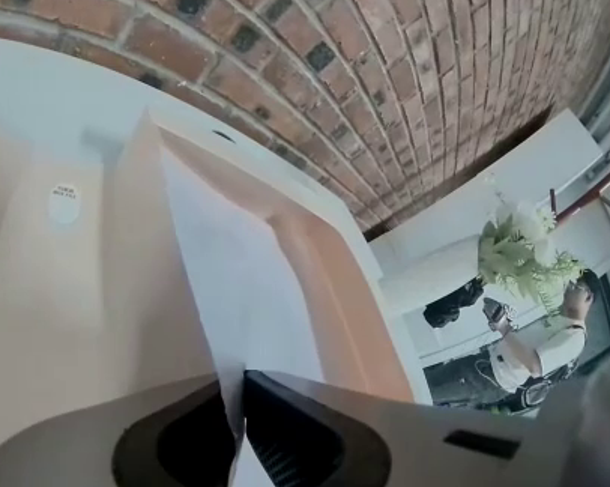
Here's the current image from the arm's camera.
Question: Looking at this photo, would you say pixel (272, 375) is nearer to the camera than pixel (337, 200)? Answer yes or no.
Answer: yes

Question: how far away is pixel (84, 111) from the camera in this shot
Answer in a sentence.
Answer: It's 11.3 cm away.

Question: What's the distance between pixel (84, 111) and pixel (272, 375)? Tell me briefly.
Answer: Somewhere around 23.2 cm.

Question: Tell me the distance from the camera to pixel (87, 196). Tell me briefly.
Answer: Around 9.2 cm.

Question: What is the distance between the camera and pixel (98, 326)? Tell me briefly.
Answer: Roughly 7.0 cm.

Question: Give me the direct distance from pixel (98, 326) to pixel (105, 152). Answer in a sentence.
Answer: The distance is about 12.5 cm.

